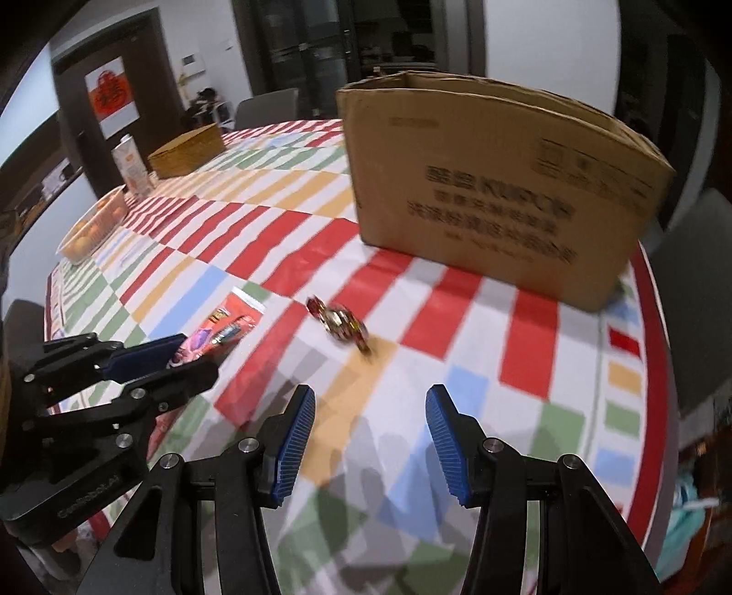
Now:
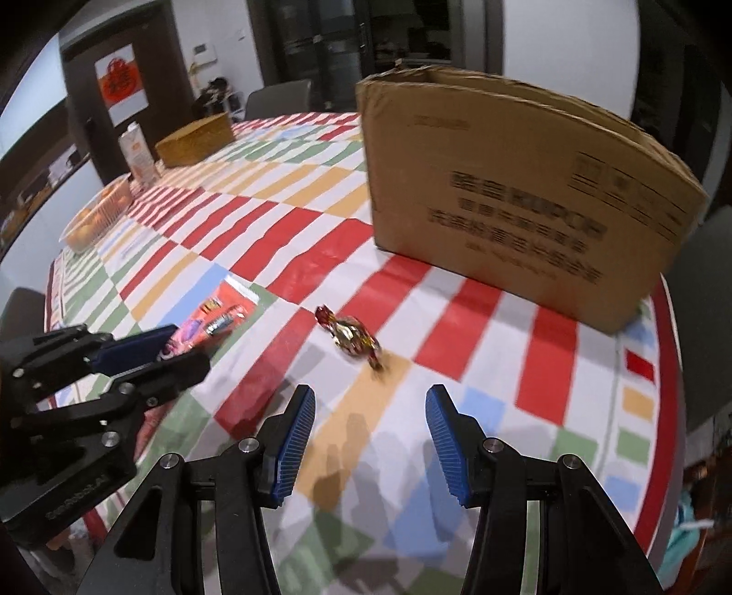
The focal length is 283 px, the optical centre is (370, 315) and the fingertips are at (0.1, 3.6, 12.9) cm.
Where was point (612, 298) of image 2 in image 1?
[589, 276]
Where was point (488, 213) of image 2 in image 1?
[462, 202]
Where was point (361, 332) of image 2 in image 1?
[350, 318]
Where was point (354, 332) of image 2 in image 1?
[343, 319]
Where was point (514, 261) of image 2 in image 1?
[491, 247]
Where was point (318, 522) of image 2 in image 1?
[321, 519]
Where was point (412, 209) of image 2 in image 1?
[393, 204]
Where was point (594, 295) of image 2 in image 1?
[571, 275]
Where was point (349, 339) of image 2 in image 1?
[338, 325]
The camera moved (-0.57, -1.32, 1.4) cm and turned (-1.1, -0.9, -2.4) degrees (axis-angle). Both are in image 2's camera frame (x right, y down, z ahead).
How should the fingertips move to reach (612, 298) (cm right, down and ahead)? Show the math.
In image 1: (589, 276)
Lens distortion: too large to triangulate
Estimated depth ≈ 14.9 cm
Right of the camera ≈ 17.6 cm
Down from the camera ≈ -1.3 cm
Offset = (right, down, depth) - fingertips = (17.6, -1.3, 14.9) - (0.1, 3.6, 12.9) = (17.5, -4.9, 2.0) cm
Is that point where the fingertips would close? no
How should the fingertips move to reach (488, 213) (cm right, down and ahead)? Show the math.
In image 1: (462, 202)
Lens distortion: too large to triangulate
Estimated depth ≈ 16.4 cm
Right of the camera ≈ 7.7 cm
Down from the camera ≈ -6.7 cm
Offset = (right, down, depth) - fingertips = (7.7, -6.7, 16.4) - (0.1, 3.6, 12.9) = (7.6, -10.3, 3.5) cm
Is that point where the fingertips would close? no
